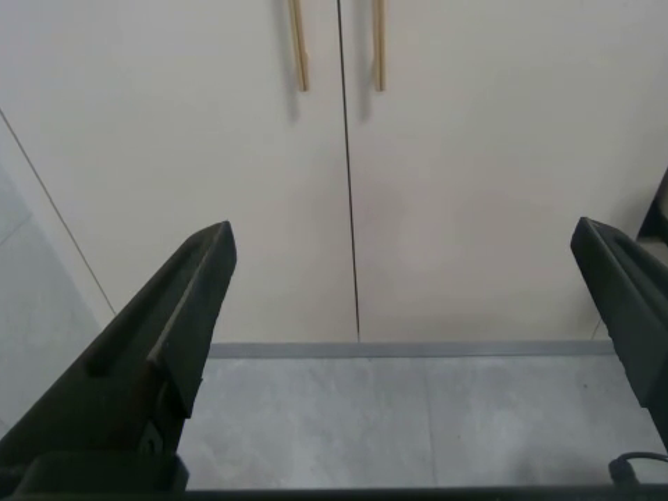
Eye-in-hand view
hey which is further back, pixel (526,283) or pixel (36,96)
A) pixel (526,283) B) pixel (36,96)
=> A)
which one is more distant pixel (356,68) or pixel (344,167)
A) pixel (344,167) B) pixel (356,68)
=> A)
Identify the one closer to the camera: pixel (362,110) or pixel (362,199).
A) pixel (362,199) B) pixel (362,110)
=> B)
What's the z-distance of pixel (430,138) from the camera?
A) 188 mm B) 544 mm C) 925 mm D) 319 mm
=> B)
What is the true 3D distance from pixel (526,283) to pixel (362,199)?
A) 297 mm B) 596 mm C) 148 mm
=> A)
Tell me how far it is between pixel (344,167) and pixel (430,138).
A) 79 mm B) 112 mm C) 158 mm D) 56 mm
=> B)
